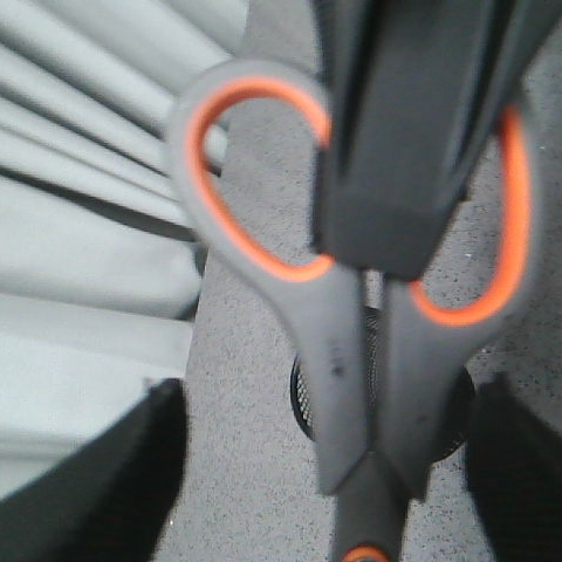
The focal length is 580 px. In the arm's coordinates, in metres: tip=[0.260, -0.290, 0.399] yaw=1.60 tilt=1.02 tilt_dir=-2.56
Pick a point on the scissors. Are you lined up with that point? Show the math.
Scissors: at (347, 351)
Going straight down, the gripper lands at: (327, 421)
Offset right in the image ≈ 0.014 m
Offset up in the image ≈ 0.009 m
Image right, in the arm's axes = (cos(yaw), sin(yaw)) = (cos(1.60), sin(1.60)) = (-0.029, 1.000)
Image up, in the arm's axes = (-sin(yaw), cos(yaw)) = (-1.000, -0.029)
Move = offset right × image right + offset up × image up = 0.014 × (-0.029, 1.000) + 0.009 × (-1.000, -0.029) = (-0.009, 0.014) m
Goal = tip + move = (0.260, -0.290) + (-0.009, 0.014) = (0.251, -0.276) m
Length of the move = √((-0.009)² + 0.014²) = 0.017 m
Lined up (within 0.02 m)? 0.017 < 0.02, so yes
